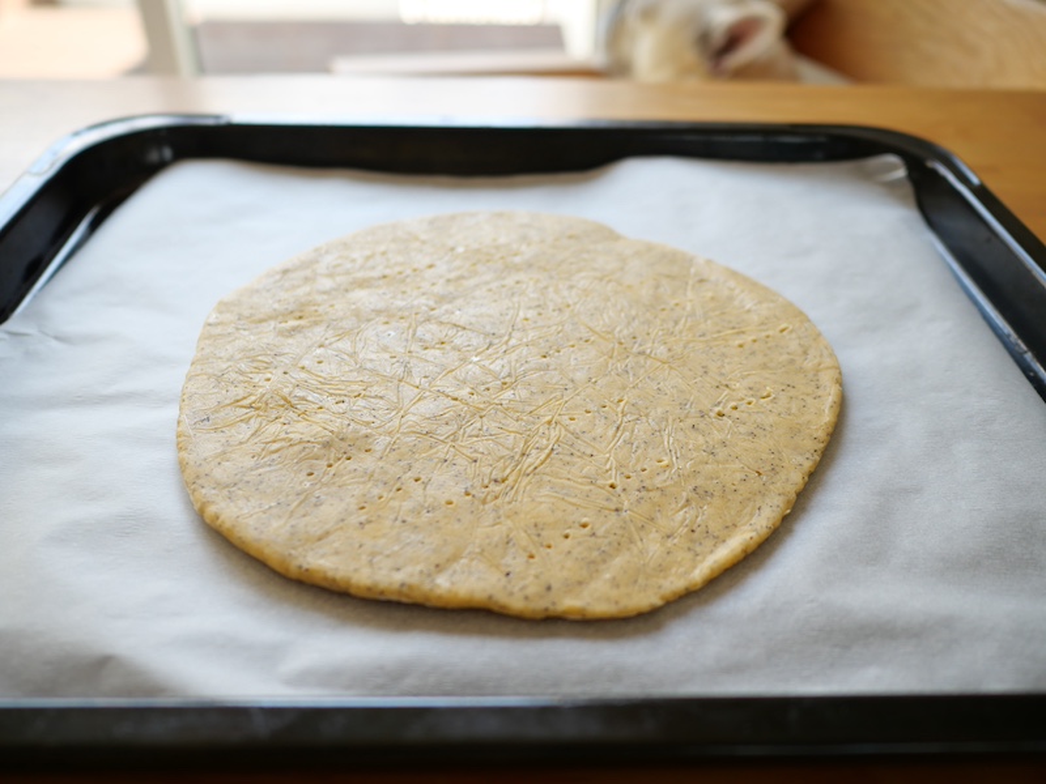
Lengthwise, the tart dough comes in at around 24.5 cm.
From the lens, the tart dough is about 48.1 cm away.
